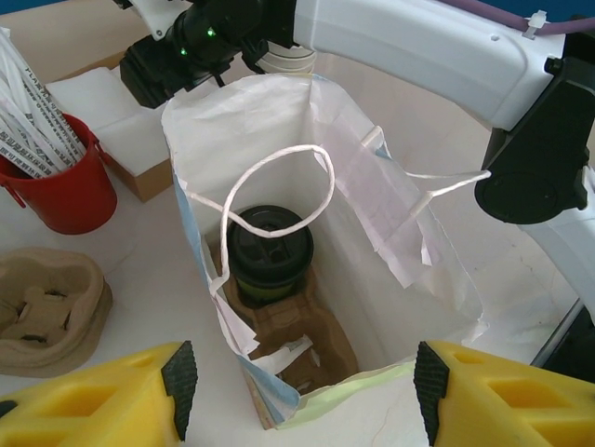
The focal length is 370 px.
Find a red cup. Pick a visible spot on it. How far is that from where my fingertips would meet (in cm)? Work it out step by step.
Where the fingertips would meet: at (304, 359), depth ≈ 9.4 cm
Red cup: at (60, 192), depth ≈ 38.7 cm
Forward = object depth - fingertip depth = 38.7 - 9.4 = 29.3 cm
Right of the fingertips ≈ -25.5 cm
Down from the fingertips ≈ -6.8 cm
Total distance = √(forward² + right² + down²) = √(29.3² + (-25.5)² + (-6.8)²) = 39.4 cm
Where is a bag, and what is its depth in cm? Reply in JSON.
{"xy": [390, 233], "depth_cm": 25.2}
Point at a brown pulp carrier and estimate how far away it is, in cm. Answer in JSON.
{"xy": [313, 351], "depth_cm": 42.2}
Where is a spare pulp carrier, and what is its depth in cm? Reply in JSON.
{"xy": [46, 303], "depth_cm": 36.0}
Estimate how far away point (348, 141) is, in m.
0.271
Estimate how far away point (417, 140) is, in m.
0.643
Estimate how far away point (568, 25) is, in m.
0.238
